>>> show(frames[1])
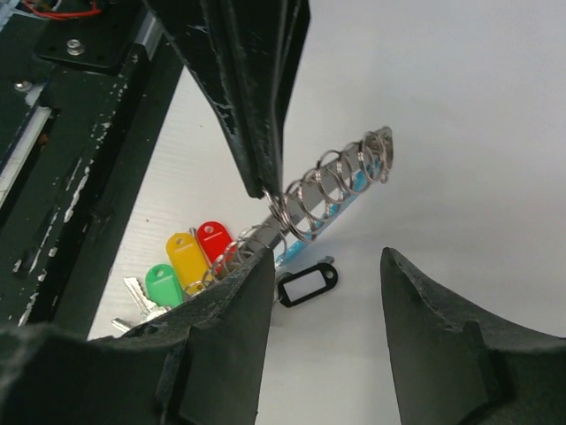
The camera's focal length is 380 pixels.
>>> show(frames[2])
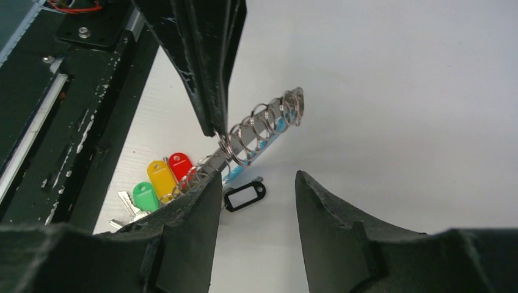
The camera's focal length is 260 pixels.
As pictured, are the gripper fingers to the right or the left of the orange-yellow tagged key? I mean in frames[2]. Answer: Right
